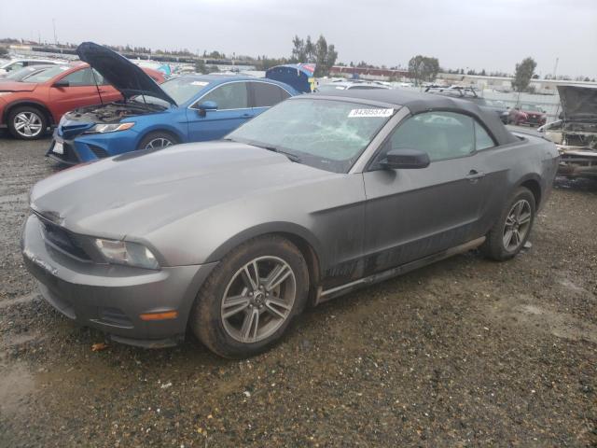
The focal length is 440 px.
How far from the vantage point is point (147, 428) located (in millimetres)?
2049

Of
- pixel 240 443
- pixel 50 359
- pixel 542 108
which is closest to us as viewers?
pixel 240 443

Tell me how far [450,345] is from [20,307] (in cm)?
285

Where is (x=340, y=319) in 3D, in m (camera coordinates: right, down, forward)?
(0.30, 0.66, 3.09)

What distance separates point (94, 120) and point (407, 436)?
5.77 metres

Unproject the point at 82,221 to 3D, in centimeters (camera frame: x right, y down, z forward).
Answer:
(-110, -1, 225)

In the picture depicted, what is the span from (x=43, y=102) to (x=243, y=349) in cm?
856

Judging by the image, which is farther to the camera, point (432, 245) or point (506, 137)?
point (506, 137)

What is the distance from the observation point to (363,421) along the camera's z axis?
218 centimetres

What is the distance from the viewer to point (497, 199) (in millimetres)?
3824

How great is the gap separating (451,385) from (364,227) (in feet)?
3.46

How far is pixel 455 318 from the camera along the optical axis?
321cm

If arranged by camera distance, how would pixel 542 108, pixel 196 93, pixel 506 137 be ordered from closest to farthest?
pixel 506 137 → pixel 196 93 → pixel 542 108

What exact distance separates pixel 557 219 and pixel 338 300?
4.10 m

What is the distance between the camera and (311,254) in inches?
107

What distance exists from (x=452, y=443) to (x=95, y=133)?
566cm

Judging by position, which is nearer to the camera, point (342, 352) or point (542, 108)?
point (342, 352)

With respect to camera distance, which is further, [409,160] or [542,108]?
[542,108]

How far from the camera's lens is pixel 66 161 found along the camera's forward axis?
20.1ft

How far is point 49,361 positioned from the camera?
2.47 m

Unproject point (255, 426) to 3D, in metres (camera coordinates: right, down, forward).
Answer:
(-0.21, 0.96, 2.11)

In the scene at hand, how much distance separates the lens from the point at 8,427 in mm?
2020

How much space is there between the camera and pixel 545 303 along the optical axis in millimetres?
3523
